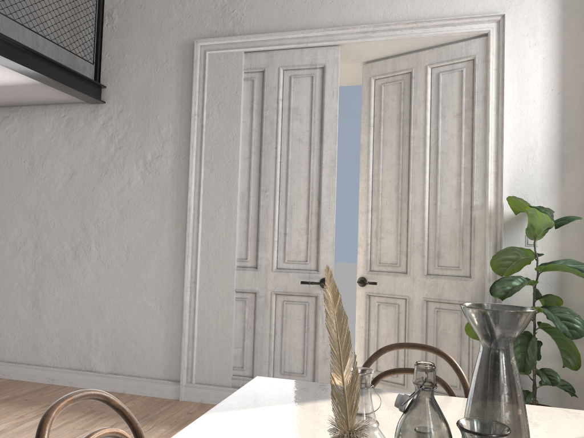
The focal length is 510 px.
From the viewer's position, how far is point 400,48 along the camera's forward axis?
3.95 meters

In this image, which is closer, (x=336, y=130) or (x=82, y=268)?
(x=336, y=130)

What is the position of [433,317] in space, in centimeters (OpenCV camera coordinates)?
(105, 70, 376)

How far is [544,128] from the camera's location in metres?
3.46

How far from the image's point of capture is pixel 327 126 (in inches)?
153

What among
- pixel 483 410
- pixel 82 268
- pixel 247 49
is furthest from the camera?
pixel 82 268

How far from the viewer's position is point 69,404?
106cm

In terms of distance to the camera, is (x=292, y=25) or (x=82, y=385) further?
(x=82, y=385)

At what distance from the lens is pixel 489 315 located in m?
0.78

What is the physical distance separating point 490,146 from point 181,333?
2754 millimetres

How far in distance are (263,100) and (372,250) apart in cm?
150

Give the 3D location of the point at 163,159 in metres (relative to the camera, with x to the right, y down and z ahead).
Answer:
(-1.07, -0.53, 4.23)

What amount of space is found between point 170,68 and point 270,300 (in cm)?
211

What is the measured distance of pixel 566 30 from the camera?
11.4ft

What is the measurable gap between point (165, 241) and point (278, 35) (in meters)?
1.89

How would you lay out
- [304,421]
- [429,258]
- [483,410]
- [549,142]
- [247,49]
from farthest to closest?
[247,49], [429,258], [549,142], [304,421], [483,410]

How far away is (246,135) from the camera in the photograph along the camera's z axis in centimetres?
409

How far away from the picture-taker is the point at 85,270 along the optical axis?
4373mm

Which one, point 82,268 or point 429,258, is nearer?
point 429,258

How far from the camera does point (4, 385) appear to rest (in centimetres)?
428

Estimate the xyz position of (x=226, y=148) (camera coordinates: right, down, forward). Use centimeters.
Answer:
(-53, -60, 408)

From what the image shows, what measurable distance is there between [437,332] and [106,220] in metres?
2.86

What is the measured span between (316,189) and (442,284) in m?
1.17
